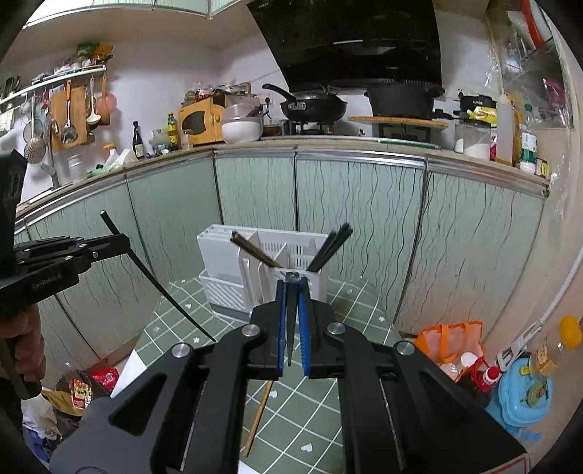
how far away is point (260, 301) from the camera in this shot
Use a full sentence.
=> The camera sees point (260, 301) at a depth of 39.1 cm.
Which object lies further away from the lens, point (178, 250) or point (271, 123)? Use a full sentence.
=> Looking at point (178, 250) and point (271, 123), the one further back is point (271, 123).
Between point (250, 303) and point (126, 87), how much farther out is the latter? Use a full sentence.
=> Point (126, 87) is farther from the camera than point (250, 303) by 46.6 cm.
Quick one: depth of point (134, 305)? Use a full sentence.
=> From where the picture was taken, point (134, 305) is about 75.9 cm away.
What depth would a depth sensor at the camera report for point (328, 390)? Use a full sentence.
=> The z-distance from the camera to point (328, 390) is 29.0 cm.
